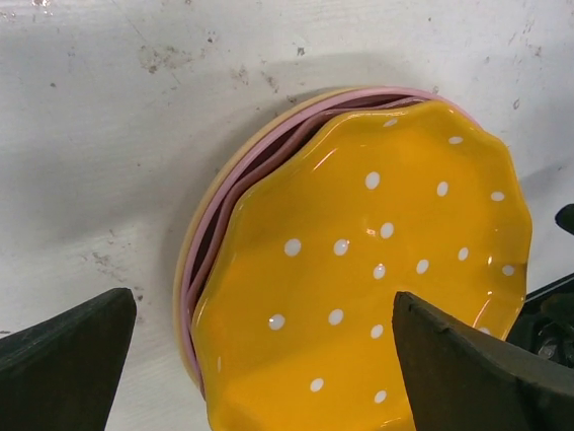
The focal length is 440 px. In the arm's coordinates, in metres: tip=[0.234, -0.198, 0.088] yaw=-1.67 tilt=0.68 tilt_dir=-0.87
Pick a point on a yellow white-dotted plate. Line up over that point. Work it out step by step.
Yellow white-dotted plate: at (388, 213)
Where the gripper would land: (226, 262)
Error right in the image ≈ 0.086 m
Error up in the image ≈ 0.005 m
Image right, in the arm's axes = (cos(yaw), sin(yaw)) = (cos(-1.67), sin(-1.67)) = (-0.099, -0.995)
Image up, in the arm's axes = (-sin(yaw), cos(yaw)) = (0.995, -0.099)
Move = error right × image right + error up × image up = 0.086 × (-0.099, -0.995) + 0.005 × (0.995, -0.099) = (-0.004, -0.086) m
Goal = tip + move = (0.234, -0.198) + (-0.004, -0.086) = (0.230, -0.284) m
Distance to move = √((-0.004)² + (-0.086)²) = 0.086 m
Lined up before moving (within 0.02 m)? 0.086 ≥ 0.02, so no
